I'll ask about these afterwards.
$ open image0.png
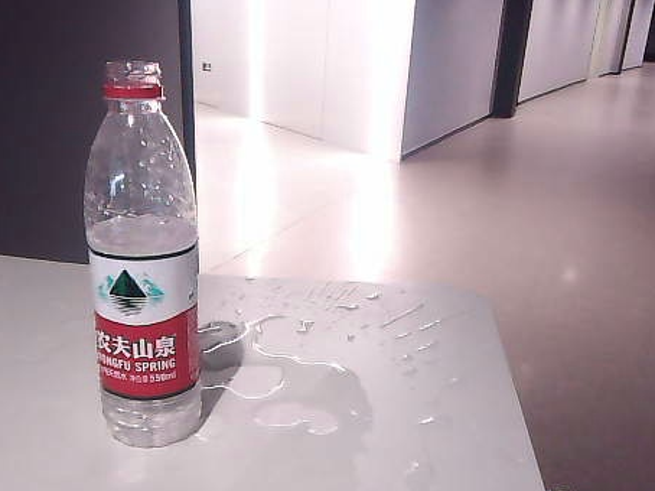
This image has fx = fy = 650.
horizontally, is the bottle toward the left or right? Left
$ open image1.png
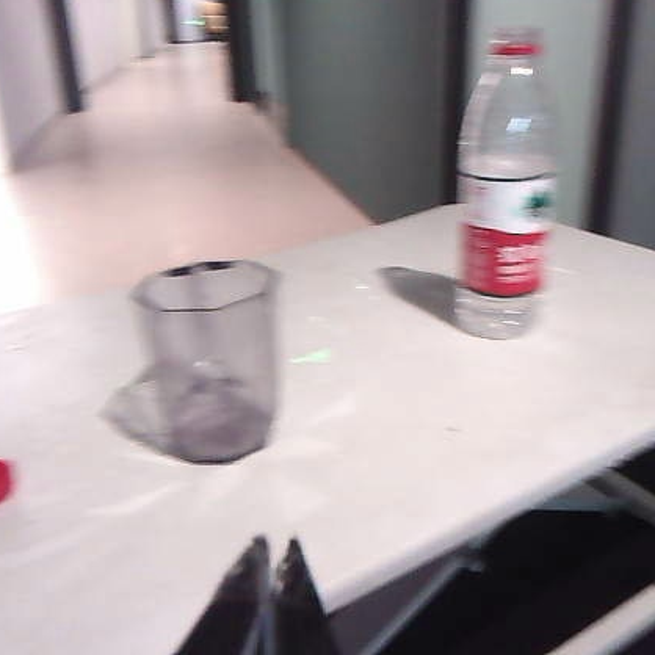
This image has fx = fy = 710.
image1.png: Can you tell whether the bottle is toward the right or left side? Right
